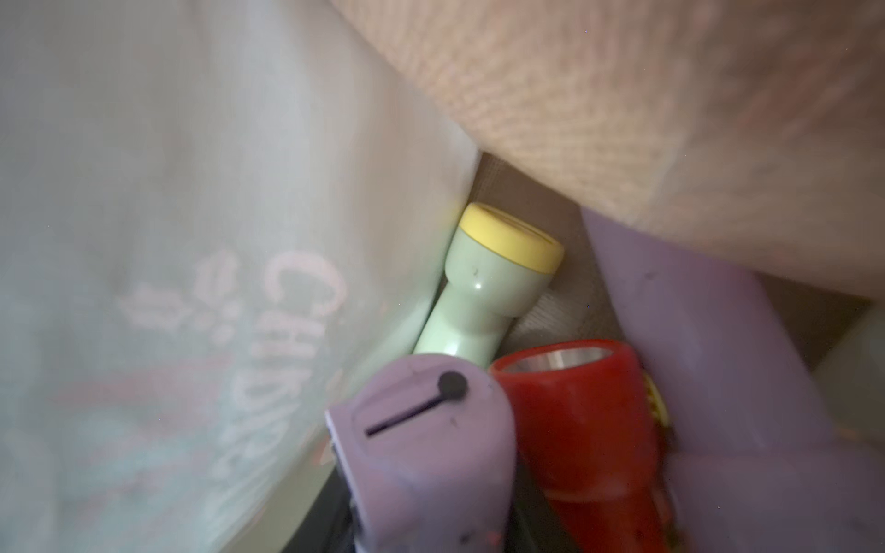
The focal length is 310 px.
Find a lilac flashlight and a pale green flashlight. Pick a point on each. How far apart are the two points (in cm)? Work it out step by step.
Lilac flashlight: pixel (421, 430), depth ≈ 6.2 cm
Pale green flashlight: pixel (484, 292), depth ≈ 13.2 cm
Gap in the image plane ≈ 3.3 cm
Depth gap = 13.2 - 6.2 = 7.0 cm
Total distance = sqrt(gap in the image plane^2 + depth gap^2) = sqrt(3.3^2 + 7.0^2) = 7.7 cm
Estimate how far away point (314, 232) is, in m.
0.087
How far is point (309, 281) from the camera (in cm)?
9.3
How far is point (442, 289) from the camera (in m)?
0.155
